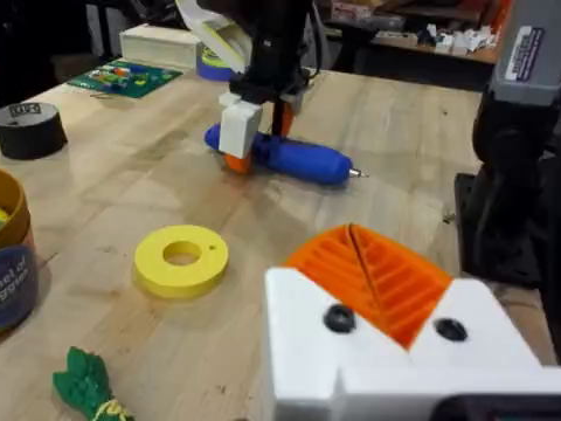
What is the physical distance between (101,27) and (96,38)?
0.08 metres

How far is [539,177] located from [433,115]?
0.36 meters

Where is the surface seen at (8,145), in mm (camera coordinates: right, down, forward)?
(-357, -85, 534)

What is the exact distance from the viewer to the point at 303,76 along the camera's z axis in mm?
525

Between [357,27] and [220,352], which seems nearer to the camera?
[220,352]

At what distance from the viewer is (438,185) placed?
575 mm

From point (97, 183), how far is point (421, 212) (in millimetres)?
395

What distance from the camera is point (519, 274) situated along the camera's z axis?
0.43 metres

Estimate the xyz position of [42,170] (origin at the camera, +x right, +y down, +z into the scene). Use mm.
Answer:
(-309, -52, 530)

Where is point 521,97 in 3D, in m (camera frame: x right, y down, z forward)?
(0.214, -0.100, 0.399)

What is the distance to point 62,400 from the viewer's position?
28.5 centimetres

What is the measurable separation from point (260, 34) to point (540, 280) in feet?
1.23

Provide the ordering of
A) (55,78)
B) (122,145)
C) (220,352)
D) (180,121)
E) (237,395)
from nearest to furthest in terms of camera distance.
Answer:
(237,395) → (220,352) → (122,145) → (180,121) → (55,78)

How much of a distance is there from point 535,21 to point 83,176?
0.50 metres

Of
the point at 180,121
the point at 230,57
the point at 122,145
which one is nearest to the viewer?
the point at 230,57

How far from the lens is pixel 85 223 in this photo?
447mm

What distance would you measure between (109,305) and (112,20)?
97.69 inches

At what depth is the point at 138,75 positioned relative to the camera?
0.83m

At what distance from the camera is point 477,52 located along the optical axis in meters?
1.74

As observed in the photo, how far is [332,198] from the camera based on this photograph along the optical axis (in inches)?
20.84

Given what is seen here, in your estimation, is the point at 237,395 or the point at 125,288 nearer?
the point at 237,395

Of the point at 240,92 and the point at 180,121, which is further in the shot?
the point at 180,121

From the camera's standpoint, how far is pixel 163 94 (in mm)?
777
